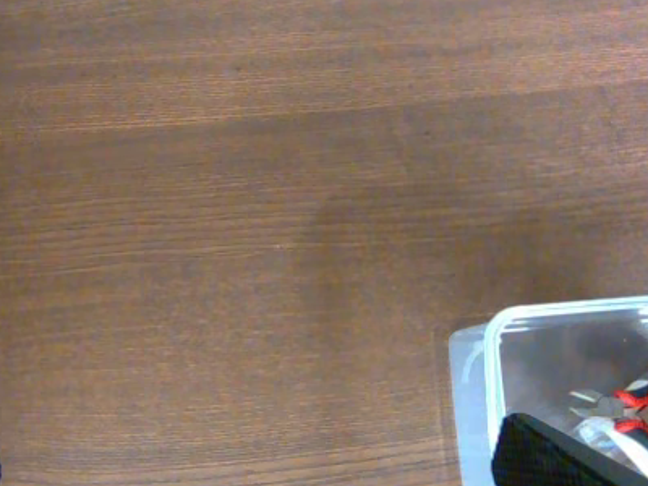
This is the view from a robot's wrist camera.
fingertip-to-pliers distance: 346 millimetres
